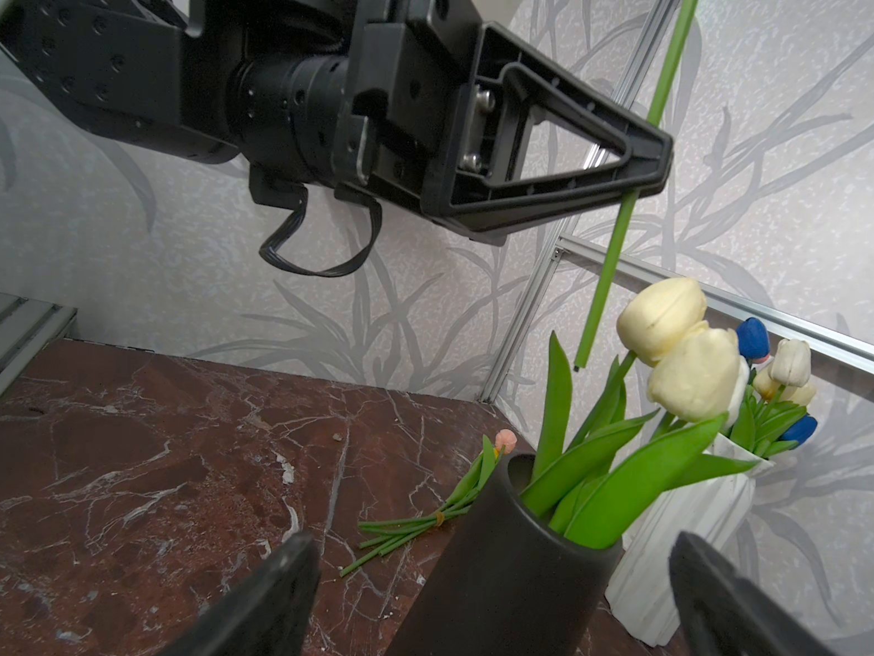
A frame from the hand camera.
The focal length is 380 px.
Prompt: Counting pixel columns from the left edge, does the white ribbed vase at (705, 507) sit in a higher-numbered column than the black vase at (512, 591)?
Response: yes

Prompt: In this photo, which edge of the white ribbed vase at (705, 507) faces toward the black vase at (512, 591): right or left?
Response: left

